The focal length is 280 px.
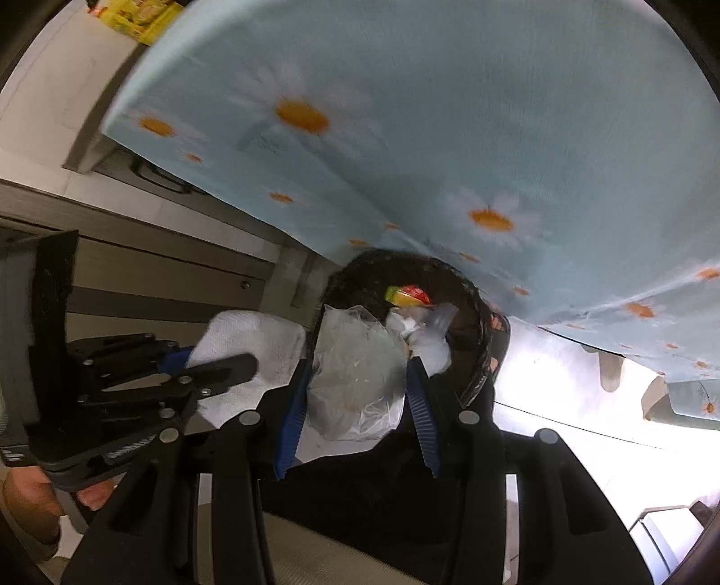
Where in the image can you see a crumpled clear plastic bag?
(355, 374)

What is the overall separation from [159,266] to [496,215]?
0.827 meters

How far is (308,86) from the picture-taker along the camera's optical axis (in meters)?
0.065

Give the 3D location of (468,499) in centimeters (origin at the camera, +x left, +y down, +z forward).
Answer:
(-2.4, 4.4, 4.5)

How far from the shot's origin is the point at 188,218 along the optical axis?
26.53 inches

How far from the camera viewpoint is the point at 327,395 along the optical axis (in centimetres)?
9.7

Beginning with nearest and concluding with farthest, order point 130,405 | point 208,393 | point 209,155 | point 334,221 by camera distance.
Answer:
point 130,405 < point 208,393 < point 209,155 < point 334,221

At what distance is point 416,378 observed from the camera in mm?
103

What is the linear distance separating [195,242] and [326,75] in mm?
833

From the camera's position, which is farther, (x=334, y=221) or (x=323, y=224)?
(x=323, y=224)

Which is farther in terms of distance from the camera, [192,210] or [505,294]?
[192,210]

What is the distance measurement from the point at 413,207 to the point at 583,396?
36.31 inches

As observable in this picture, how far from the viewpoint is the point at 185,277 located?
739 millimetres

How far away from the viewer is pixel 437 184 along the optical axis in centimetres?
10.8

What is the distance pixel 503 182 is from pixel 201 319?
97.8 cm

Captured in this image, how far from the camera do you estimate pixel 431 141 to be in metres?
0.077

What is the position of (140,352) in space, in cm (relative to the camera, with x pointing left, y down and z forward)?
(13.6, 3.4, 13.3)

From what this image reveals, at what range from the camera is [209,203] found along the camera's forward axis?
28.12 inches
